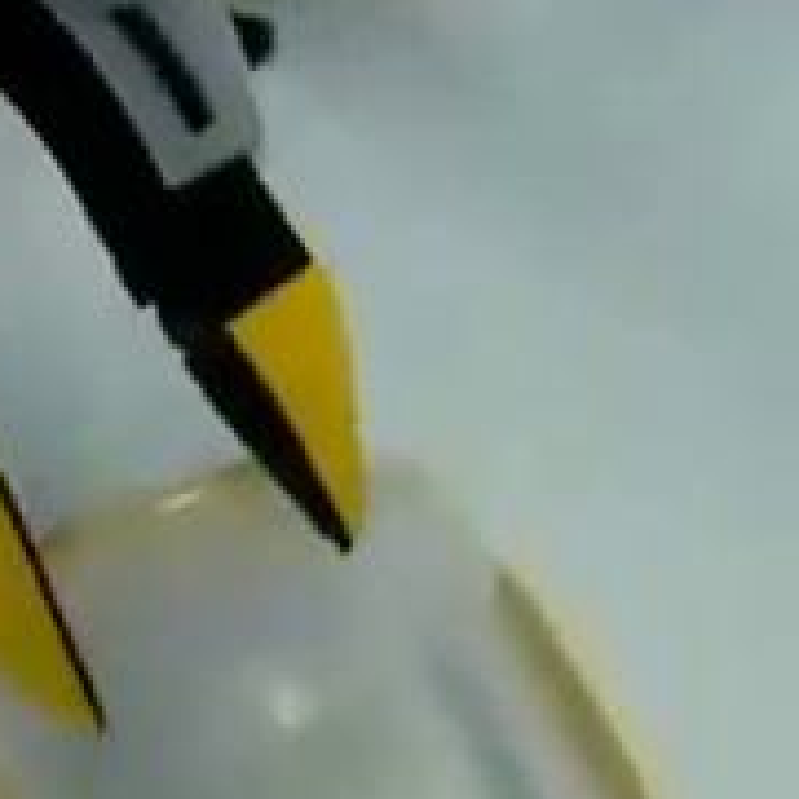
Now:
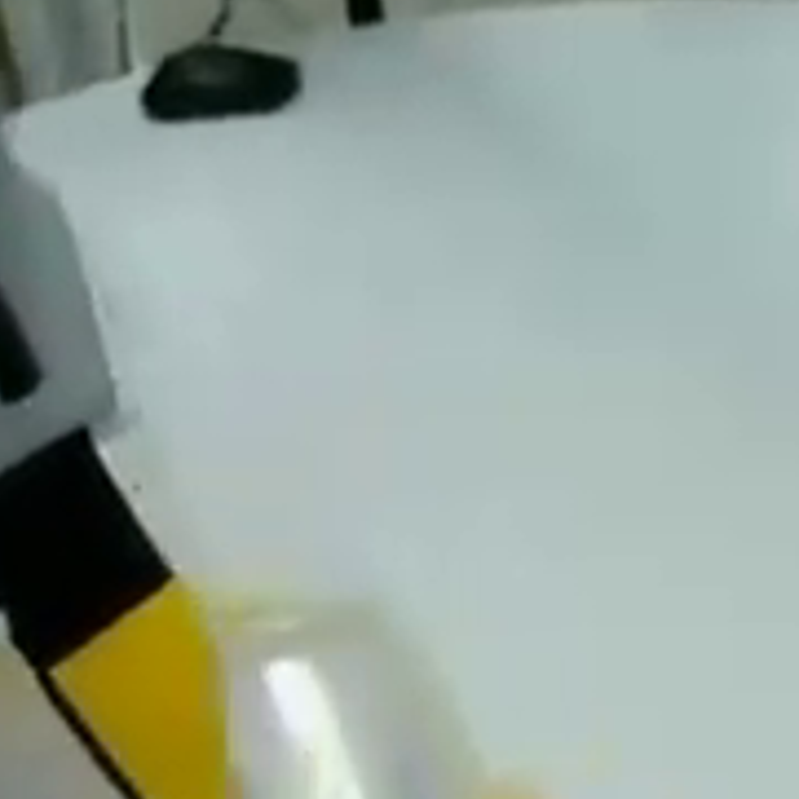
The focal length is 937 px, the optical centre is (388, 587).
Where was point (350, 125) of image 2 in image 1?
[326, 81]
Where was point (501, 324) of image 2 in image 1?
[490, 254]
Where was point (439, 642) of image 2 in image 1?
[458, 533]
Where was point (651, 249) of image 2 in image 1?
[624, 184]
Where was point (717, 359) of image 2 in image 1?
[692, 280]
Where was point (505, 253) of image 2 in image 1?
[488, 191]
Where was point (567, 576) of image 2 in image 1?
[570, 471]
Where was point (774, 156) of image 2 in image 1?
[734, 98]
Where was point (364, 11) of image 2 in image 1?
out of view
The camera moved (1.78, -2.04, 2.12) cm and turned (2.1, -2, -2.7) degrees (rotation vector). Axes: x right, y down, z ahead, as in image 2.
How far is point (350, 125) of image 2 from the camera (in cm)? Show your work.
Same point in image 1: (326, 81)
Lens distortion: too large to triangulate
Depth by eye ≈ 47.9 cm
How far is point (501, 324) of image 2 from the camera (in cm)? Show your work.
Same point in image 1: (490, 254)
Lens distortion: too large to triangulate
Depth by eye ≈ 35.2 cm
